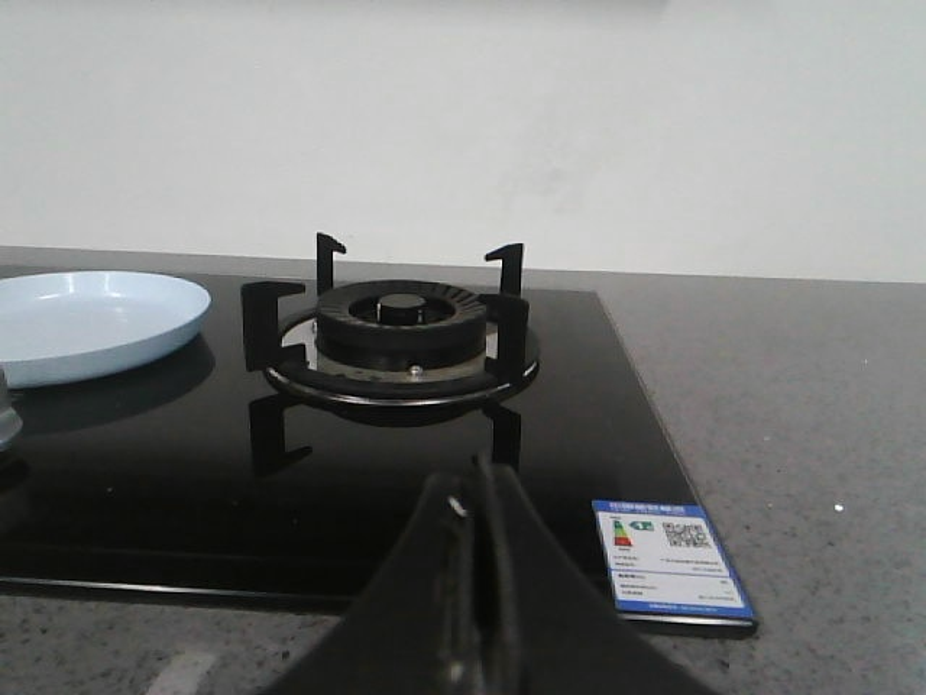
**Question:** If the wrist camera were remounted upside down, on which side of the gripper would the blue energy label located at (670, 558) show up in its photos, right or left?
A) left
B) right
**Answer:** A

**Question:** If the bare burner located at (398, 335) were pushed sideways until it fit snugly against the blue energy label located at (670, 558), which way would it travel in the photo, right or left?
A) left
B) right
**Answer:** B

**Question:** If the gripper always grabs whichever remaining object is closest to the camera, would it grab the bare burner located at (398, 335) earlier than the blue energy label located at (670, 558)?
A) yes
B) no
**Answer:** B

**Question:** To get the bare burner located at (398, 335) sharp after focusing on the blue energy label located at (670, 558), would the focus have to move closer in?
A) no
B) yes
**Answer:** A

